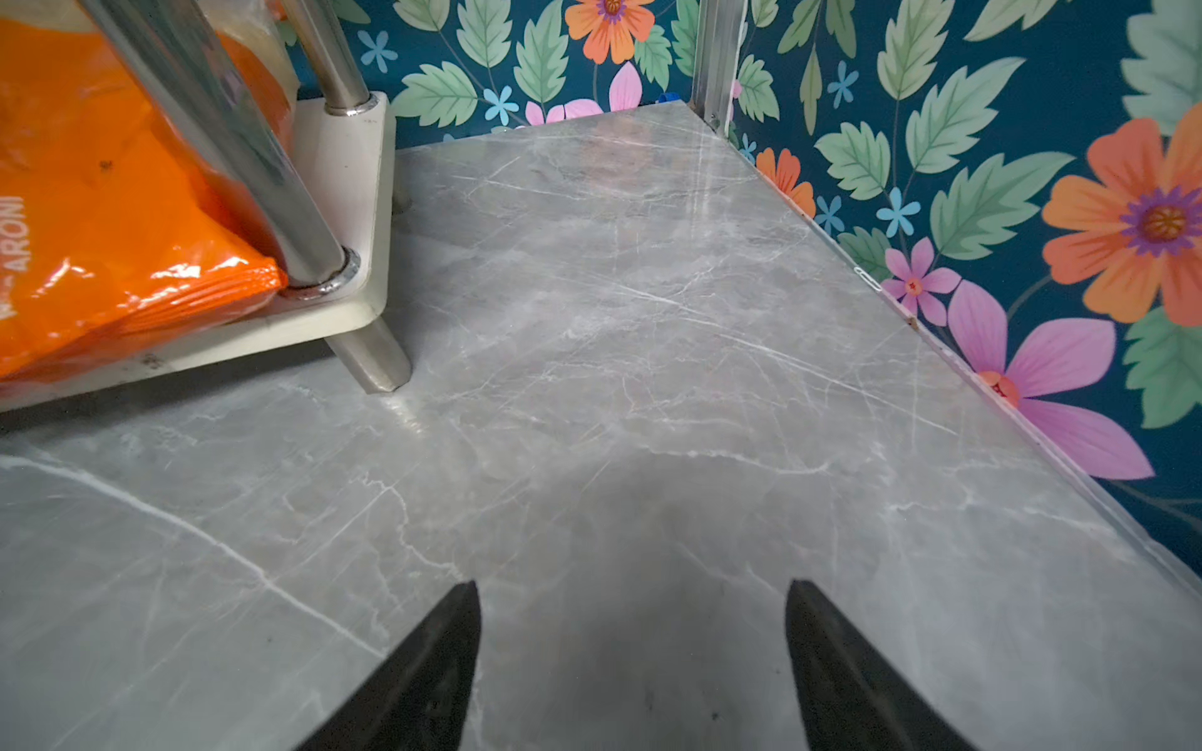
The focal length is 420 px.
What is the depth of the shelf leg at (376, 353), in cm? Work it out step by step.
Real size ≈ 2.5 cm
Endpoints: (350, 371), (395, 341)
Apparent size = √((395 − 350)² + (371 − 341)²) = 54 px
Distance = focal length × real size / apparent size = 420 × 2.5 / 54 = 19.4 cm
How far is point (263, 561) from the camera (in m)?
0.166
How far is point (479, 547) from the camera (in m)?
0.168
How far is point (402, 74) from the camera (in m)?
0.366
